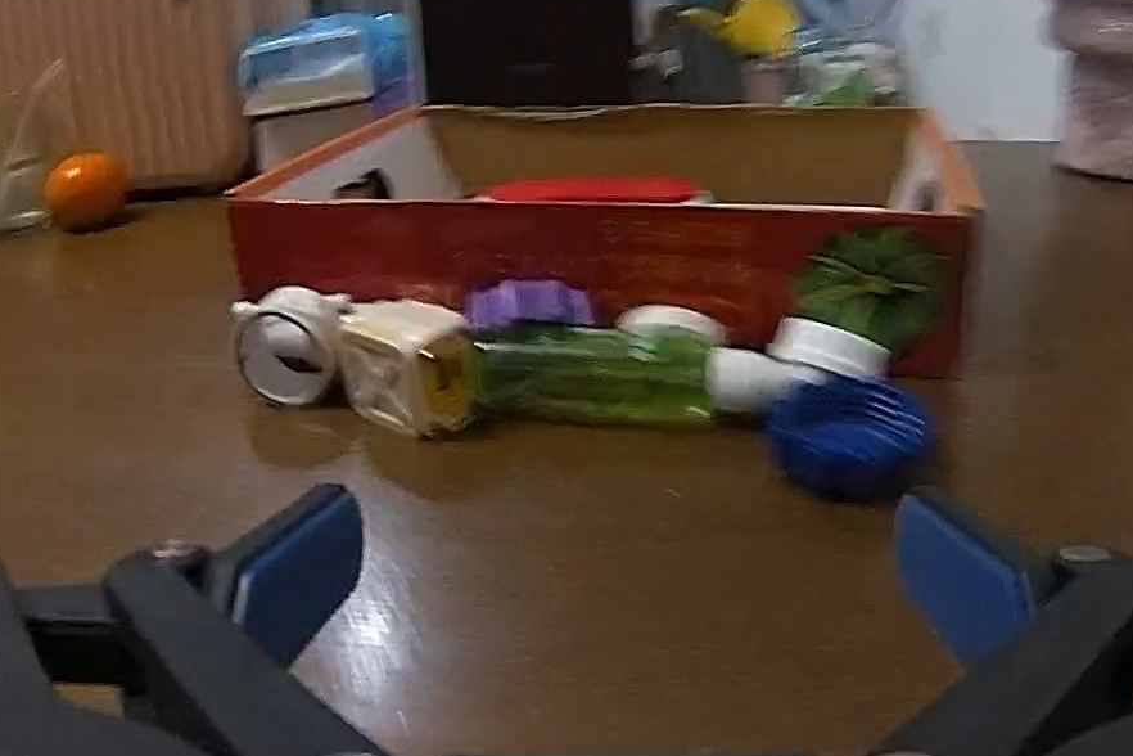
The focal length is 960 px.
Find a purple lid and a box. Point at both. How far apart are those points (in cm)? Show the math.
Purple lid: pixel (502, 306), depth: about 35.3 cm
Box: pixel (845, 219), depth: about 35.5 cm
Gap across the image: about 13.3 cm
Depth gap = 35.5 - 35.3 = 0.2 cm
Distance = sqrt(gap across the image^2 + depth gap^2) = sqrt(13.3^2 + 0.2^2) = 13.3 cm
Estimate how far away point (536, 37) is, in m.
4.92
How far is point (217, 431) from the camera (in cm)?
34.9
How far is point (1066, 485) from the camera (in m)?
0.29
